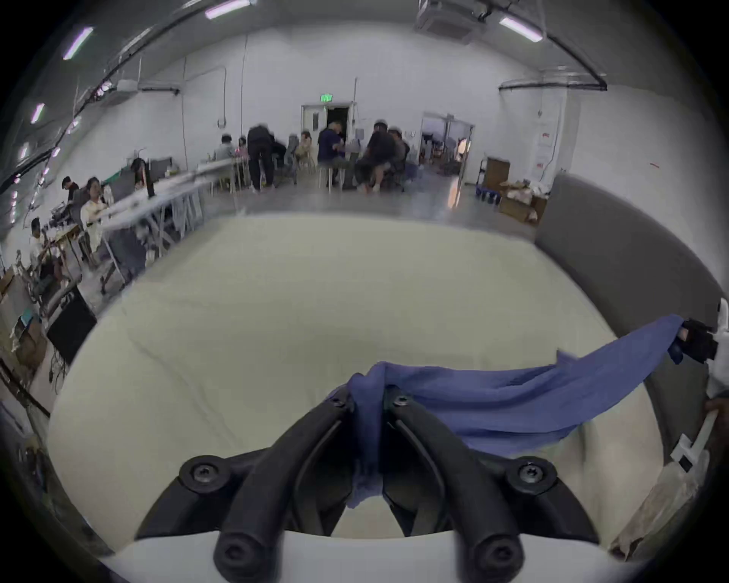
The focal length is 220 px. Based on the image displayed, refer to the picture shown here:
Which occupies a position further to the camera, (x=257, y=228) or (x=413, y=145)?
(x=413, y=145)

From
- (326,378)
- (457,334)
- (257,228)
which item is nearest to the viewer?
(326,378)

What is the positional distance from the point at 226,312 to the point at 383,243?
60.3cm

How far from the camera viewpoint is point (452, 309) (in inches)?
21.54

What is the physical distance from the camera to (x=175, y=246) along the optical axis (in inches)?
29.25

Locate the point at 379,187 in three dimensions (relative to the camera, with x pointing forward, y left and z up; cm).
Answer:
(377.9, -26.7, 198.0)

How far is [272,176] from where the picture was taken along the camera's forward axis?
3587 mm

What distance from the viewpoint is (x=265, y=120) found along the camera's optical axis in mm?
4630

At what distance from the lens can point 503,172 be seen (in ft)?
12.75

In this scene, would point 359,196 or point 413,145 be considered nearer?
point 359,196

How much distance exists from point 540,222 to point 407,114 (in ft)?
19.92

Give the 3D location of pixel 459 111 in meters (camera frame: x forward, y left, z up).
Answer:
(4.621, -2.875, 5.476)

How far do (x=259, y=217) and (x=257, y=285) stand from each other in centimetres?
63.9

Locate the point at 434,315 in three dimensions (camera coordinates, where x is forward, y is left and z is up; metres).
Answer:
(0.528, -0.176, -0.058)

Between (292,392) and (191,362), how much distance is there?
0.799 ft

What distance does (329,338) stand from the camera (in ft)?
1.47

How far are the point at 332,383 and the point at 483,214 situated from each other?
171.24 inches

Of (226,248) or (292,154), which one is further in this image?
(292,154)

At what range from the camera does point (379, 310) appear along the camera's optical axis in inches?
20.85

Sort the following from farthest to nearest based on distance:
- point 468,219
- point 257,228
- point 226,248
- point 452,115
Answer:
1. point 452,115
2. point 468,219
3. point 257,228
4. point 226,248

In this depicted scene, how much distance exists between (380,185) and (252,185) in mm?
2546

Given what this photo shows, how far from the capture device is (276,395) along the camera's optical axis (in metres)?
0.33

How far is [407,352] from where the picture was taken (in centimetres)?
43.4
